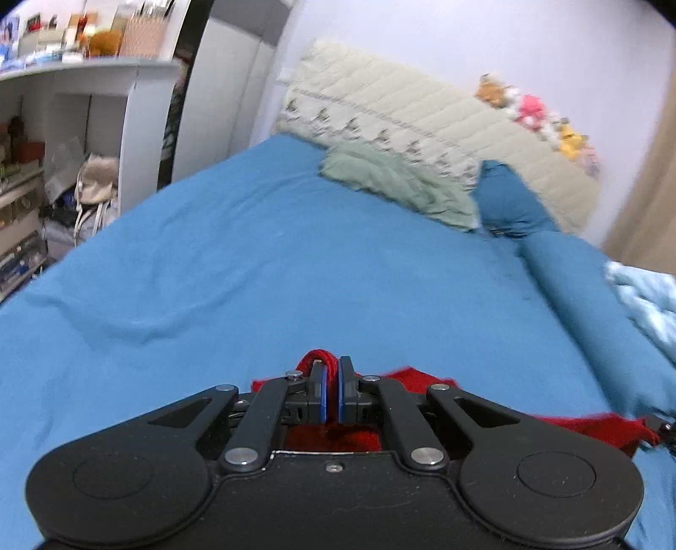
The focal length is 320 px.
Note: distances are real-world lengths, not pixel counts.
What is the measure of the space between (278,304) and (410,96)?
51.53 inches

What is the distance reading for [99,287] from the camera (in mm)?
331

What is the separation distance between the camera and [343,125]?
1.360m

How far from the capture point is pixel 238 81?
3.743 ft

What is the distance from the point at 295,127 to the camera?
1.410 meters

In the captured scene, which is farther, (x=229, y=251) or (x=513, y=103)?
(x=513, y=103)

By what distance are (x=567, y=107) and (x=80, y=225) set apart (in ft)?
7.059

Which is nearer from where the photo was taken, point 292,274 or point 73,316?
point 73,316

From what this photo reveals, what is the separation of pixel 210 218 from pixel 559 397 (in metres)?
0.799

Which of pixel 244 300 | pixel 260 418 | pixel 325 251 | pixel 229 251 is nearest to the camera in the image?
pixel 260 418

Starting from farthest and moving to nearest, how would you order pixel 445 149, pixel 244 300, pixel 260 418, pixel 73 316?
pixel 445 149
pixel 244 300
pixel 73 316
pixel 260 418

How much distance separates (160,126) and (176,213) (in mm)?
421

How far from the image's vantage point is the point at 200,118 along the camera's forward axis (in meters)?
1.019

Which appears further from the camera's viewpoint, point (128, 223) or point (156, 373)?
point (128, 223)

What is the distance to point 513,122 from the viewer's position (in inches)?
47.04

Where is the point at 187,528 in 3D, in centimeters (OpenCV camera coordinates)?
(-2.5, 4.1, 3.8)

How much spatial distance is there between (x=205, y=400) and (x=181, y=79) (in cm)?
111.7

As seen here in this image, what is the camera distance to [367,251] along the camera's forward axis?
0.697 metres

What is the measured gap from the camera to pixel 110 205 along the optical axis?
2.236 ft

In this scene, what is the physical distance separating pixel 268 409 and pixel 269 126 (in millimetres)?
1758

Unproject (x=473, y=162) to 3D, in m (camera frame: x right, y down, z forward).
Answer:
(0.666, -0.625, 1.307)

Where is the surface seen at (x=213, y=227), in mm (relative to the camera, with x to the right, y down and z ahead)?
(-228, -122, 552)

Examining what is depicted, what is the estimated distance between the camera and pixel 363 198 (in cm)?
100.3
